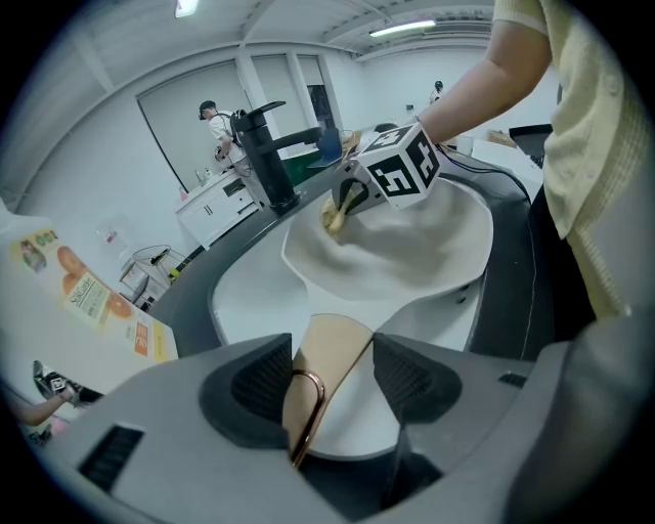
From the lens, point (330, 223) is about 12 in away.
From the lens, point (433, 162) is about 6 in away.
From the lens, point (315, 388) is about 3 in away.
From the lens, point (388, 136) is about 6 in away.
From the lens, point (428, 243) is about 10 in away.
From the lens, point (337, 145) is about 75 in away.
